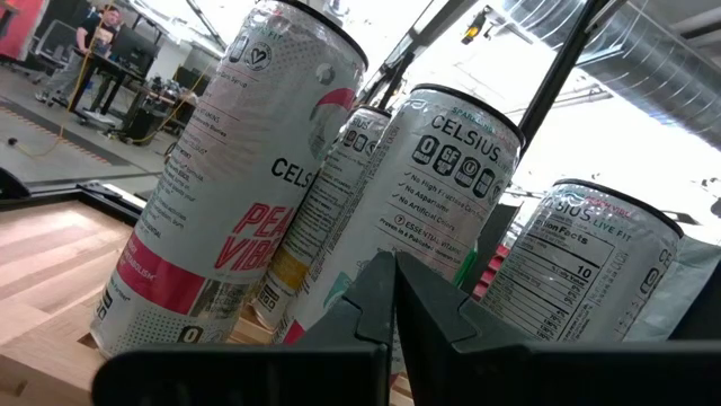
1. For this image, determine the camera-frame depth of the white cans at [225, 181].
13.4 cm
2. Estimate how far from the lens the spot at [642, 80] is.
242.7 cm
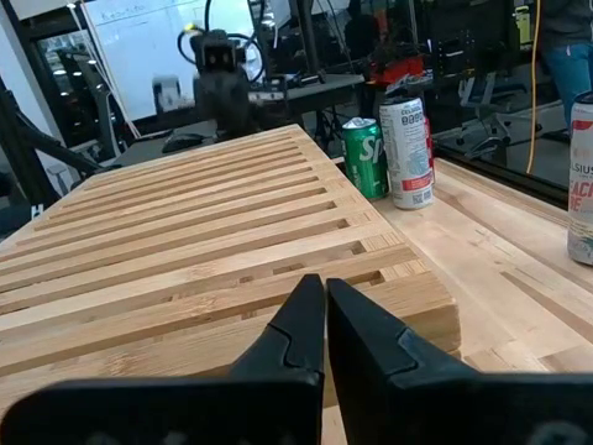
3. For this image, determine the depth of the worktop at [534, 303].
35.1 cm
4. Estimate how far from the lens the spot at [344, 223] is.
19.4 cm
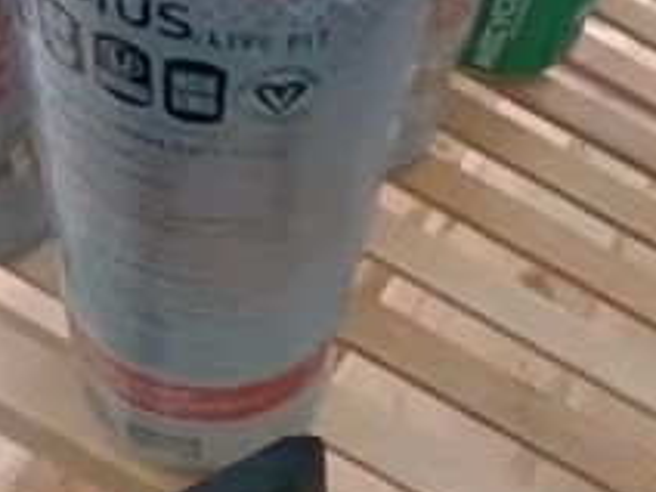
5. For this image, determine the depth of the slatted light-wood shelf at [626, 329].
28.2 cm
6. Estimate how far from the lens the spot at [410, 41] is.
13.7 cm
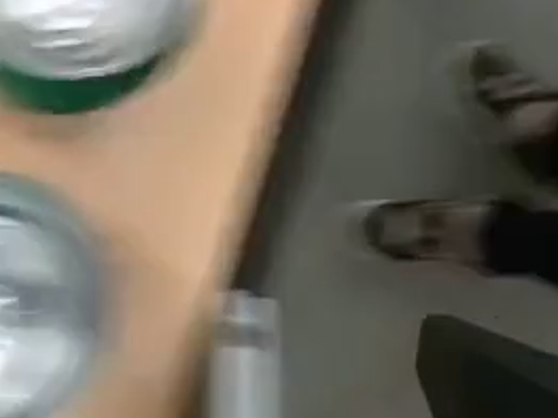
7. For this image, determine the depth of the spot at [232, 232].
29.9 cm
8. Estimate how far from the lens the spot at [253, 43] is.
30.1 cm
